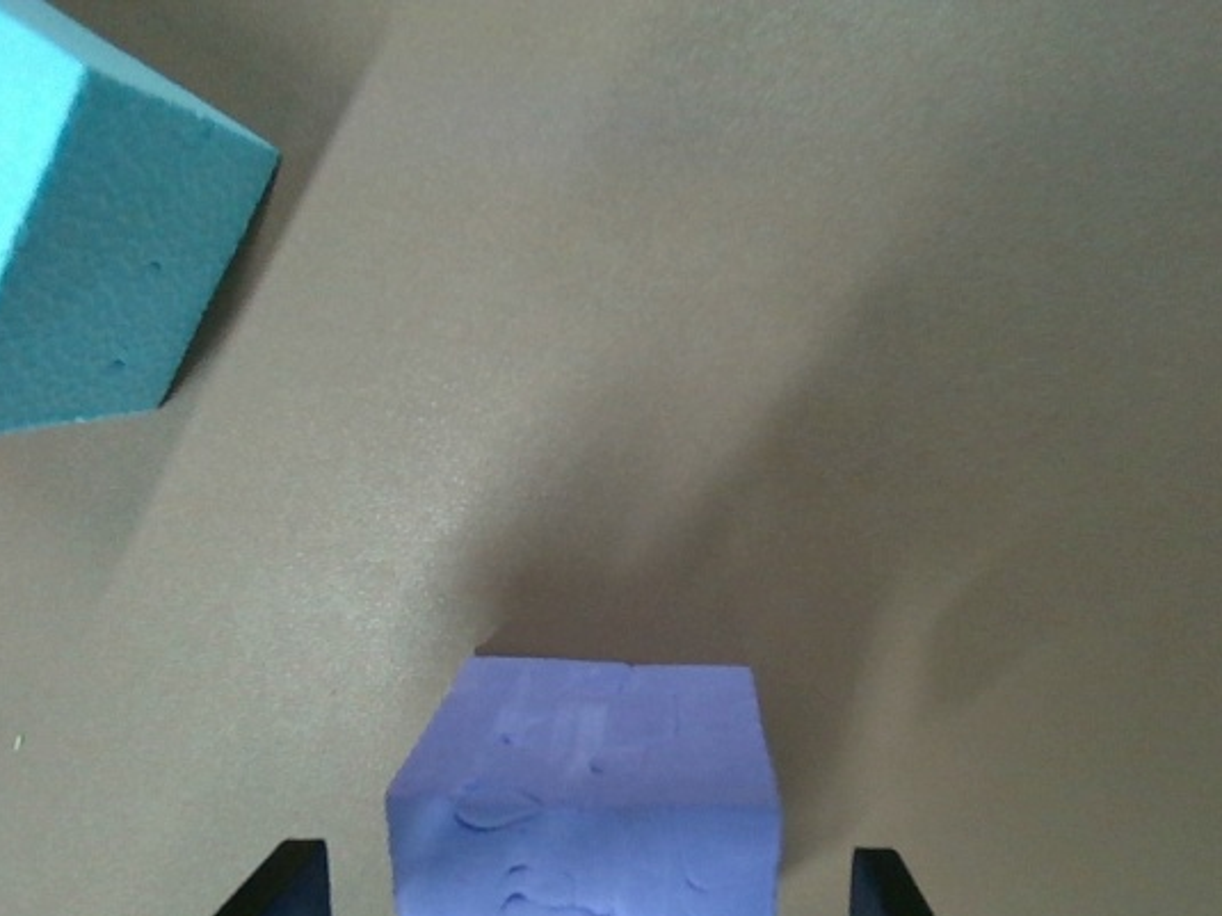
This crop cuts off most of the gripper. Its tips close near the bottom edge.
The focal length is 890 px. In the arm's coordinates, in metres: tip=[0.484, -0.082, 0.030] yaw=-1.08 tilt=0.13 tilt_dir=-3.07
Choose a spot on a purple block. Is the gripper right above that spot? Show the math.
Purple block: pixel (588, 903)
Where the gripper would land: (591, 892)
Offset right in the image ≈ 0.002 m
Offset up in the image ≈ 0.010 m
Image right, in the arm's axes = (cos(yaw), sin(yaw)) = (cos(-1.08), sin(-1.08)) = (0.471, -0.882)
Image up, in the arm's axes = (-sin(yaw), cos(yaw)) = (0.882, 0.471)
Move = offset right · image right + offset up · image up = 0.002 · (0.471, -0.882) + 0.010 · (0.882, 0.471) = (0.010, 0.003) m
New position = tip + move = (0.484, -0.082) + (0.010, 0.003) = (0.494, -0.079) m
Length of the move = √(0.010² + 0.003²) = 0.010 m
Lined up (within 0.02 m)? 0.010 < 0.02, so yes
